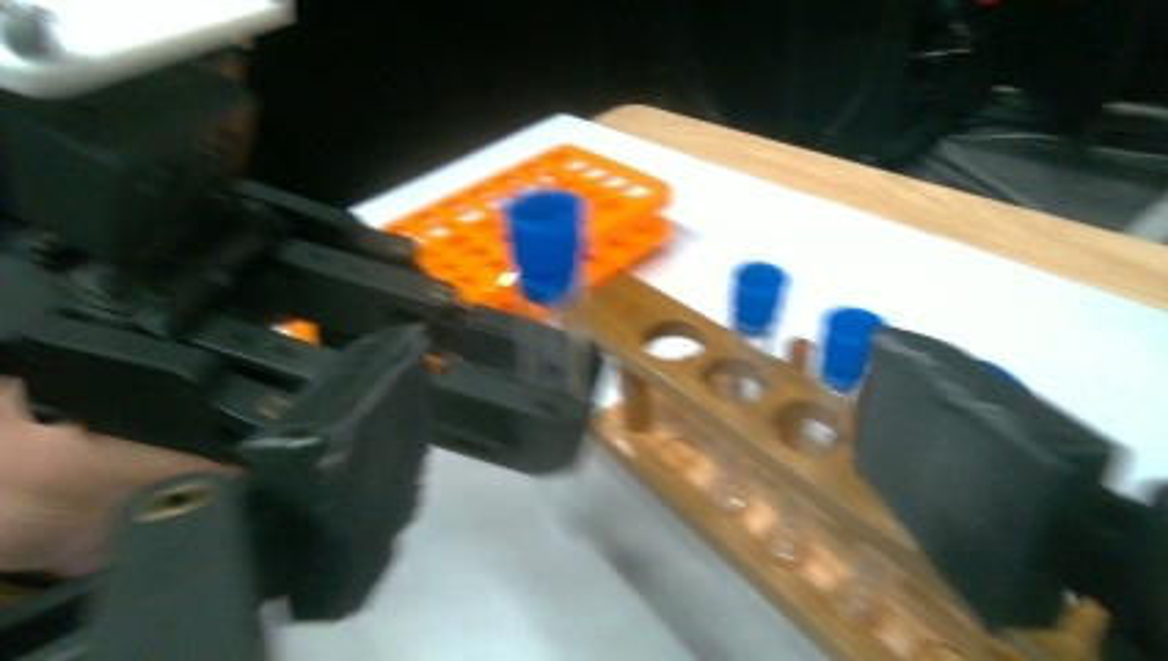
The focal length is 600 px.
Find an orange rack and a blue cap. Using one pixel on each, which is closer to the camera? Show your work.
Orange rack: at (455, 227), depth ≈ 39.0 cm
Blue cap: at (546, 213), depth ≈ 11.7 cm
Comparison: 11.7 < 39.0
Closer: blue cap
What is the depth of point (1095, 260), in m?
0.371
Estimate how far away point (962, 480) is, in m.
0.074
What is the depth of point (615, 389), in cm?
32.3
